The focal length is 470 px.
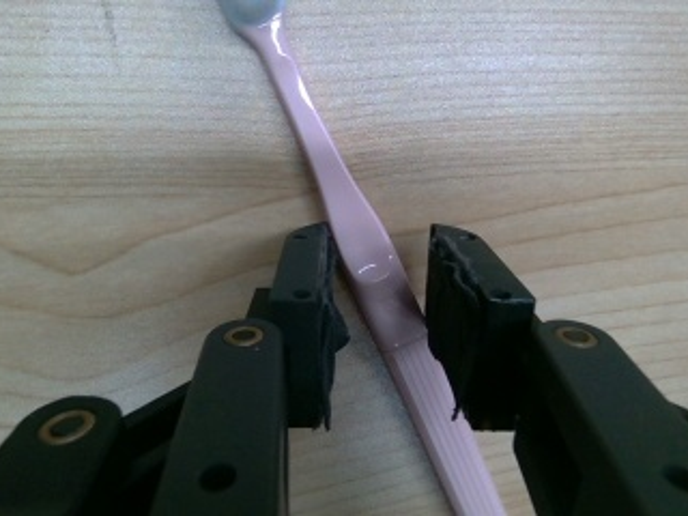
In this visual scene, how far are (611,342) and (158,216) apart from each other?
0.087 meters

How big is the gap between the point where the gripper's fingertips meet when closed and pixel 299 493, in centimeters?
5.6

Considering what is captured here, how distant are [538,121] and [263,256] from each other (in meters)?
0.072

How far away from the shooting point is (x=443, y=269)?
85 mm

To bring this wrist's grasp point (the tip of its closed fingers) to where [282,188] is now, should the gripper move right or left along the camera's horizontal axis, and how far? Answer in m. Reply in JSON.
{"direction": "left", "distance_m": 0.021}

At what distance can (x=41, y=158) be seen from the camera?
9.3cm

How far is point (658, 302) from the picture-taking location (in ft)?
0.416

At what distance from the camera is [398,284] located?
3.73 inches

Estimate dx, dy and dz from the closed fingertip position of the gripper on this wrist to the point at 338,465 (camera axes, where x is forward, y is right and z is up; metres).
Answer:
(0.005, -0.008, -0.046)

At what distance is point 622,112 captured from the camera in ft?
0.374

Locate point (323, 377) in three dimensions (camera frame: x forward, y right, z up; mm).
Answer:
(75, -3, -19)

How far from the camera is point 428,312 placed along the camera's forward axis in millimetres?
94

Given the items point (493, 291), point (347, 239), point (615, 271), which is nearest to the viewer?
point (493, 291)

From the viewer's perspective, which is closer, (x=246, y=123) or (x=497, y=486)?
(x=246, y=123)

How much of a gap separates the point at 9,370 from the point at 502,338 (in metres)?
0.102

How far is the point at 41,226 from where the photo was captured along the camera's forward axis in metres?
0.095

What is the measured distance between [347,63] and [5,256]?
8.3cm

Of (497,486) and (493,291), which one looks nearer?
(493,291)

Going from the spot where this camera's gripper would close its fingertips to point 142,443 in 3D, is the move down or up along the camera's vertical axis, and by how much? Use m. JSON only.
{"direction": "down", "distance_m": 0.018}

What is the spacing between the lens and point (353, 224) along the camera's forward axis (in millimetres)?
103

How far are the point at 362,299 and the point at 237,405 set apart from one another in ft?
0.137

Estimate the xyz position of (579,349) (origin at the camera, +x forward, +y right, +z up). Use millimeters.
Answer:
(68, 34, -13)

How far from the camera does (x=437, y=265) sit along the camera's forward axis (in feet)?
0.289

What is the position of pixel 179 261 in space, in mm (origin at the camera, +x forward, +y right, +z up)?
(102, -36, -1)

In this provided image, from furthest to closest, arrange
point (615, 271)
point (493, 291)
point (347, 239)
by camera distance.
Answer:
1. point (615, 271)
2. point (347, 239)
3. point (493, 291)

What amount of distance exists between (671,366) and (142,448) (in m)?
0.138
